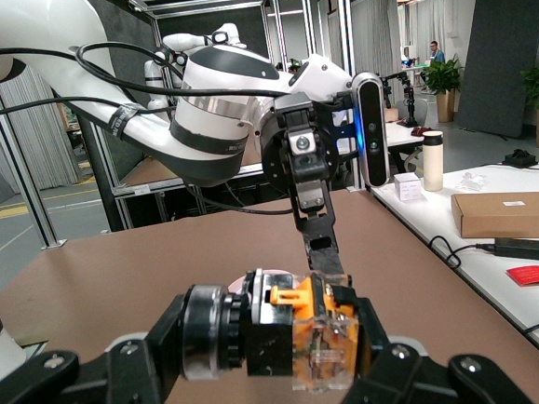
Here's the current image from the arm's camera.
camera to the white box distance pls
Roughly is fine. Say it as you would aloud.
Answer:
One hundred twenty-seven centimetres
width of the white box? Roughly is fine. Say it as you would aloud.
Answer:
Nine centimetres
